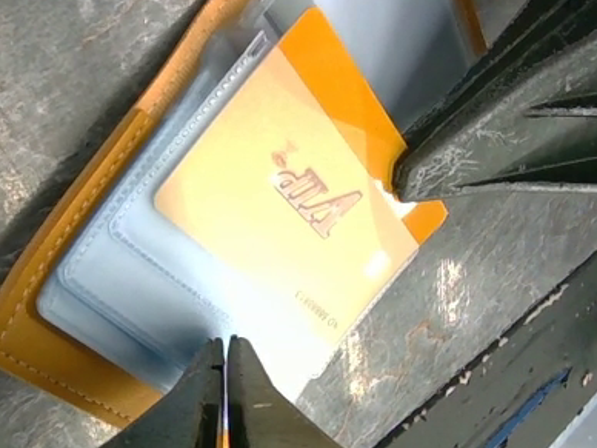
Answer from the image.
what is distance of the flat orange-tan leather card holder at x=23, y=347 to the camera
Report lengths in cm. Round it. 11cm.
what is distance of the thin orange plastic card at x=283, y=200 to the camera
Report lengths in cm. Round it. 15cm.
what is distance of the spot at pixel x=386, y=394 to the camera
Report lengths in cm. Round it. 23cm.
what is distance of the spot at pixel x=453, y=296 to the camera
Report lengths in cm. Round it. 25cm.
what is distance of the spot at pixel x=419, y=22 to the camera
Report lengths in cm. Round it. 18cm.
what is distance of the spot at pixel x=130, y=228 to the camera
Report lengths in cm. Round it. 12cm.
